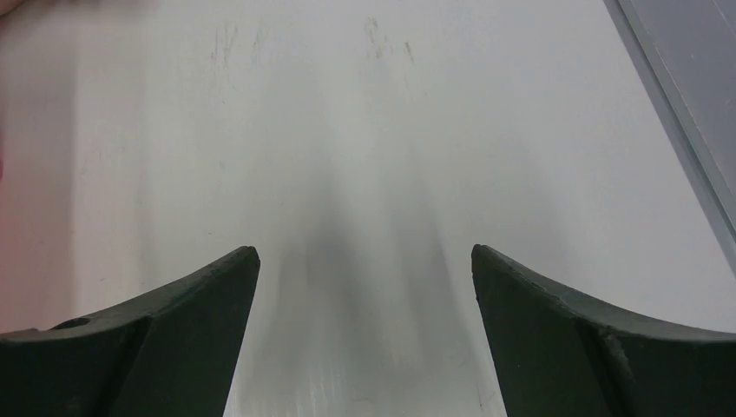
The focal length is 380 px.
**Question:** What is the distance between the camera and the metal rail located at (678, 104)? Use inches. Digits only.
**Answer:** 10.6

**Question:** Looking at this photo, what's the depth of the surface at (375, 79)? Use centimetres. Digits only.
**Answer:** 22.3

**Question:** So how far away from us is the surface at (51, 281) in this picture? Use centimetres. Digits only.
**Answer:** 16.9

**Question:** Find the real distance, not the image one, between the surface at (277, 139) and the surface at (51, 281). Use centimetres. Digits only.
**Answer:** 12.3

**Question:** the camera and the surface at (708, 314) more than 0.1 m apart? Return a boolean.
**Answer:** true

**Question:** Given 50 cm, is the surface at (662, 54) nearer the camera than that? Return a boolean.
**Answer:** true

